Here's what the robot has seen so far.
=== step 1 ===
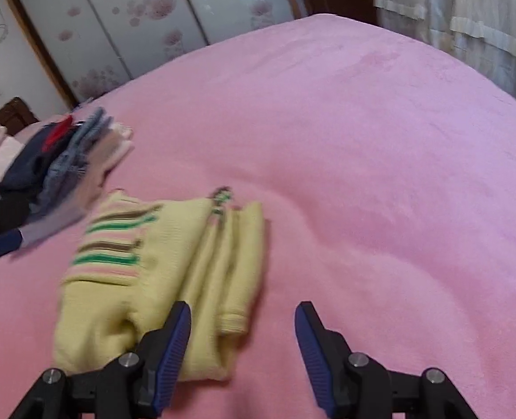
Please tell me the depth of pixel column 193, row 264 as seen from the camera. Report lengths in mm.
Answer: 200 millimeters.
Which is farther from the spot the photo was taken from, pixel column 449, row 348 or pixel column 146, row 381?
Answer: Pixel column 449, row 348.
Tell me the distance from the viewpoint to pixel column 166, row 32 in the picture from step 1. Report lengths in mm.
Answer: 1682 millimeters.
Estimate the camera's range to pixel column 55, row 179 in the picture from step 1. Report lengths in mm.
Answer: 339 millimeters.
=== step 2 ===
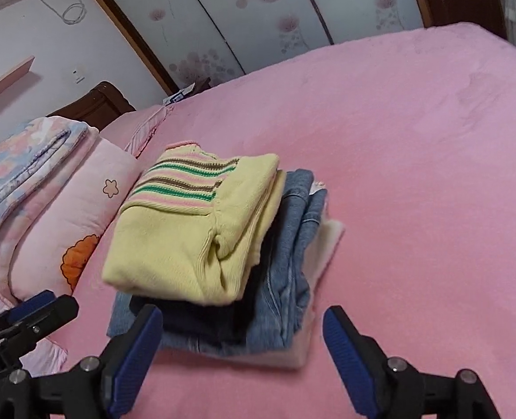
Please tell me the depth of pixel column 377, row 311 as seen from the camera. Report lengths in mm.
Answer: 279 millimeters.
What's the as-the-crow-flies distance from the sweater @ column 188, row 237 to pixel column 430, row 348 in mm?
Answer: 274 millimeters.
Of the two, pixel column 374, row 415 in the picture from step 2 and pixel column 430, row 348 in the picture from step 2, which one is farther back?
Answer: Pixel column 430, row 348 in the picture from step 2.
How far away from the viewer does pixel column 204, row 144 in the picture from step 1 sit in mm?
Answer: 408 millimeters.
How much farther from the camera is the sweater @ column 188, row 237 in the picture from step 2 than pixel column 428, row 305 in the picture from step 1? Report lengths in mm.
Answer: 82 millimeters.
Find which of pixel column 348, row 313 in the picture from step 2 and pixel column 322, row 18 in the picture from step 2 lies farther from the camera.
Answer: Pixel column 322, row 18 in the picture from step 2.
